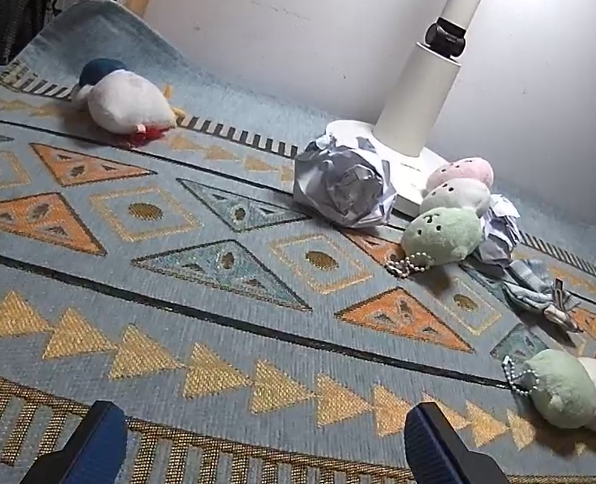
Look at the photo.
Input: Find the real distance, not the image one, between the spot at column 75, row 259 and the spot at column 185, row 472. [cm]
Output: About 10.5 centimeters
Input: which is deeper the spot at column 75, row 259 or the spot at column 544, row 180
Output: The spot at column 544, row 180
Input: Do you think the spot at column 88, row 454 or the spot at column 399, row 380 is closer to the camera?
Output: The spot at column 88, row 454
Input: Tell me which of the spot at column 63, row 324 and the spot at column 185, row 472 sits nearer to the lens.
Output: The spot at column 185, row 472
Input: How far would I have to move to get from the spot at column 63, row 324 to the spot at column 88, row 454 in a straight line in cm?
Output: About 8.5 centimeters
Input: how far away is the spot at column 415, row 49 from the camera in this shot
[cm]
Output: About 36.2 centimeters
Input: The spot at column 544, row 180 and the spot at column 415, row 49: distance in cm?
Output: About 24.9 centimeters
